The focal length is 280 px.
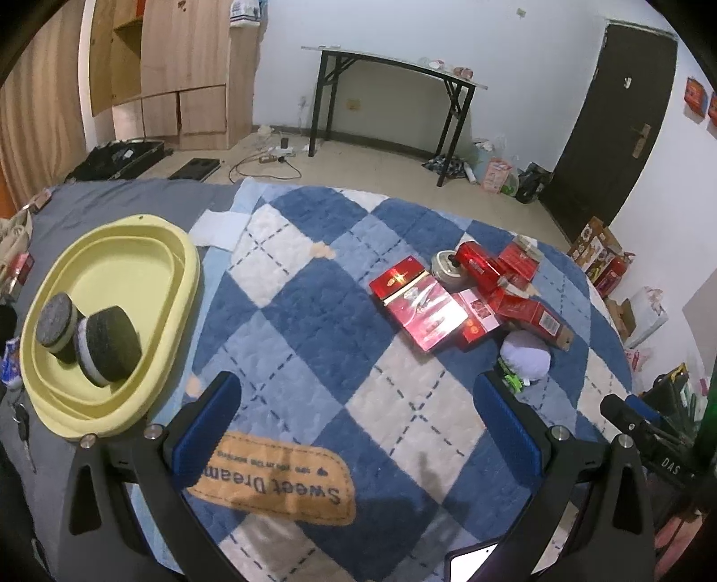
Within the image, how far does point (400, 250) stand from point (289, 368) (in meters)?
0.195

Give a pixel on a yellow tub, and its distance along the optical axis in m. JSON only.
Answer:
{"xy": [179, 259], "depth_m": 0.257}

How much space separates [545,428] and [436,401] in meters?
0.181

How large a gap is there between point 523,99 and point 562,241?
3.508 feet

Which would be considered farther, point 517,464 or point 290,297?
point 290,297

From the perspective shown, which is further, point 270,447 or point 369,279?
point 369,279

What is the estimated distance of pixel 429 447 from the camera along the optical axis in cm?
20.8

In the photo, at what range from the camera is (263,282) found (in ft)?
0.926

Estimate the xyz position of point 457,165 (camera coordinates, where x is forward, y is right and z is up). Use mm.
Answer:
(1691, 712, 913)

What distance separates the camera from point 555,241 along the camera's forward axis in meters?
1.478

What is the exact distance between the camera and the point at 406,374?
247mm

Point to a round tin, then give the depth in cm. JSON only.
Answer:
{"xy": [448, 268], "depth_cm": 29.6}

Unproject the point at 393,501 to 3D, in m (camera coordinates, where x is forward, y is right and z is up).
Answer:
(0.176, 0.030, -0.165)

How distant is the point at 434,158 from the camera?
1.718 meters

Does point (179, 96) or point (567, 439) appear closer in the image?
point (567, 439)

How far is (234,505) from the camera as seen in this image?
6.02 inches

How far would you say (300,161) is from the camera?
1.441m

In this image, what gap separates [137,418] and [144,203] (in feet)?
1.130

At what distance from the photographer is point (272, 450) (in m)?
0.190
